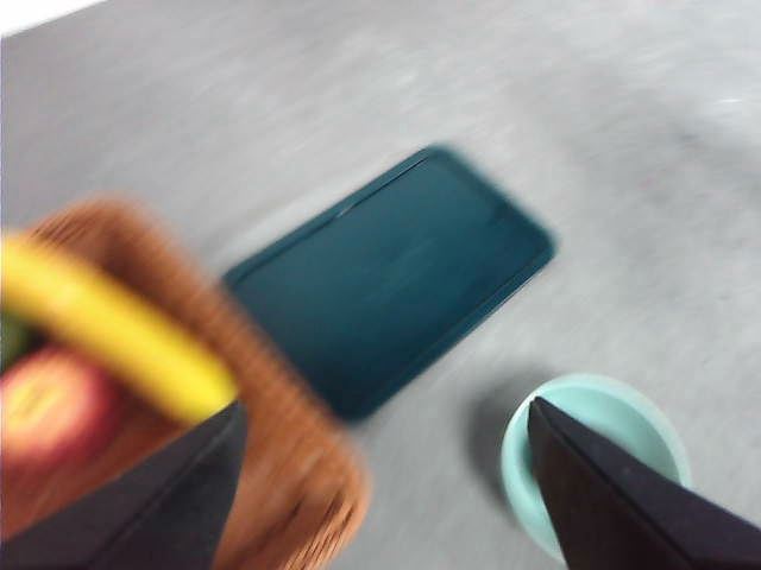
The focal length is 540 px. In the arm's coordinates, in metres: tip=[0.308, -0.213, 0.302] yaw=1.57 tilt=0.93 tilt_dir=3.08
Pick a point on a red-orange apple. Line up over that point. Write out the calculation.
Red-orange apple: pixel (62, 409)
Spot straight below the gripper: (361, 556)
Offset right in the image ~ -0.172 m
Offset up in the image ~ 0.065 m
Image right, in the arm's axes = (cos(yaw), sin(yaw)) = (cos(1.57), sin(1.57)) = (0.001, 1.000)
Image up, in the arm's axes = (-sin(yaw), cos(yaw)) = (-1.000, 0.001)
Move = offset right * image right + offset up * image up = -0.172 * (0.001, 1.000) + 0.065 * (-1.000, 0.001) = (-0.065, -0.172) m
Target = tip + move = (0.308, -0.213) + (-0.065, -0.172) = (0.243, -0.385) m
Distance to move = sqrt((-0.065)**2 + (-0.172)**2) = 0.184 m
Lined up already (within 0.02 m)? 0.184 >= 0.02, so no
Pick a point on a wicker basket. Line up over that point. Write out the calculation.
Wicker basket: pixel (300, 505)
Spot straight below the gripper: (361, 556)
Offset right in the image ~ -0.041 m
Offset up in the image ~ 0.028 m
Image right, in the arm's axes = (cos(yaw), sin(yaw)) = (cos(1.57), sin(1.57)) = (0.001, 1.000)
Image up, in the arm's axes = (-sin(yaw), cos(yaw)) = (-1.000, 0.001)
Move = offset right * image right + offset up * image up = -0.041 * (0.001, 1.000) + 0.028 * (-1.000, 0.001) = (-0.028, -0.041) m
Target = tip + move = (0.308, -0.213) + (-0.028, -0.041) = (0.280, -0.254) m
Distance to move = sqrt((-0.028)**2 + (-0.041)**2) = 0.050 m
Lined up already (within 0.02 m)? 0.050 >= 0.02, so no
